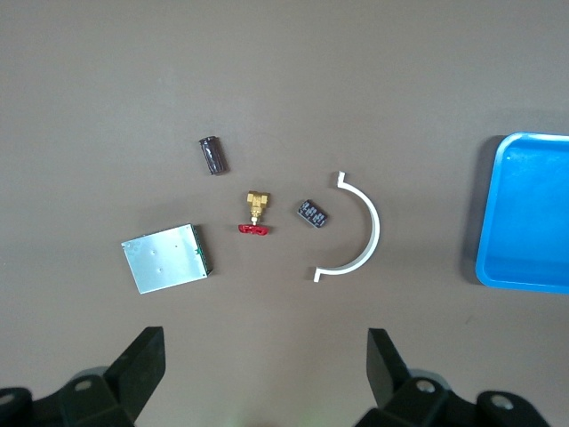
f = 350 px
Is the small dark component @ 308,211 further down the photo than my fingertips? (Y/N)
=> N
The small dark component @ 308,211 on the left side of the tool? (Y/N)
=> N
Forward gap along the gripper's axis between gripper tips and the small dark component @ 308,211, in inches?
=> 16.9 inches
